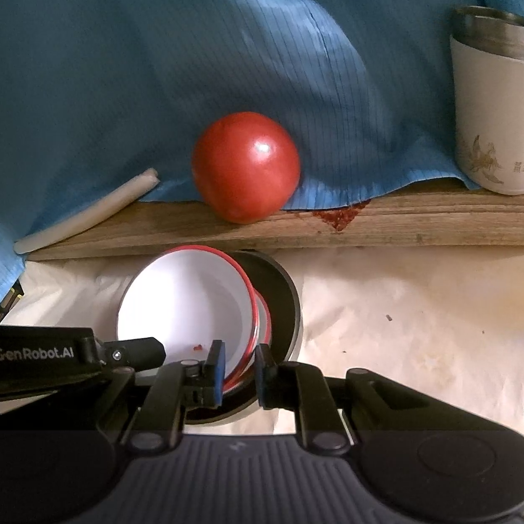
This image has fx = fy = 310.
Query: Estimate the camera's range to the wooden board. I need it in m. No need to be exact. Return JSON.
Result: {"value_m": 0.16}
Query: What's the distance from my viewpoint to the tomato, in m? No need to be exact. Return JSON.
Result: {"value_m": 0.17}
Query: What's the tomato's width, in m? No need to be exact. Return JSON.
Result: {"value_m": 0.07}
